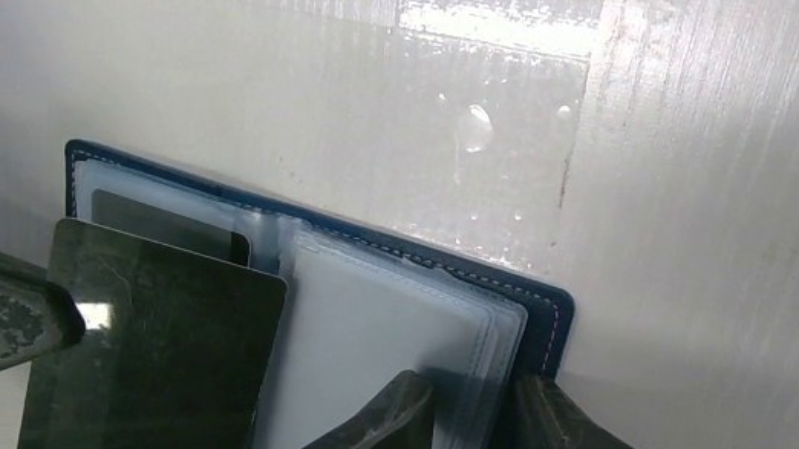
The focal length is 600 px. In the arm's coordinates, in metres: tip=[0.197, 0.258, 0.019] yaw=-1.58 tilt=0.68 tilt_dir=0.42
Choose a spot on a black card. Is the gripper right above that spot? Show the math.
Black card: pixel (153, 394)
Going straight down, the gripper lands at: (474, 387)
Gap right in the image: about -0.087 m
Gap up in the image: about -0.007 m
Image right, in the arm's axes = (cos(yaw), sin(yaw)) = (cos(-1.58), sin(-1.58)) = (-0.009, -1.000)
Image up, in the arm's axes = (-sin(yaw), cos(yaw)) = (1.000, -0.009)
Move = gap right * image right + gap up * image up = -0.087 * (-0.009, -1.000) + (-0.007) * (1.000, -0.009) = (-0.006, 0.087) m
Goal = tip + move = (0.197, 0.258) + (-0.006, 0.087) = (0.191, 0.345) m
Distance to move = sqrt((-0.006)^2 + 0.087^2) = 0.087 m
Lined up (within 0.02 m)? 0.087 >= 0.02, so no
